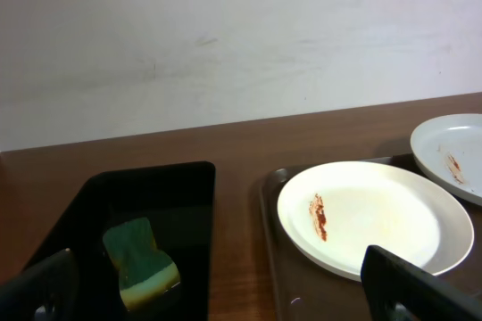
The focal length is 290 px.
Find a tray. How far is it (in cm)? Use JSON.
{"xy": [317, 295], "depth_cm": 26.0}
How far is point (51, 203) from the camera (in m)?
0.452
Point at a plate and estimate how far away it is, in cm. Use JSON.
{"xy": [391, 210], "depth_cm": 33.3}
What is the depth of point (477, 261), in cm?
26.6
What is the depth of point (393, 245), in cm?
29.3
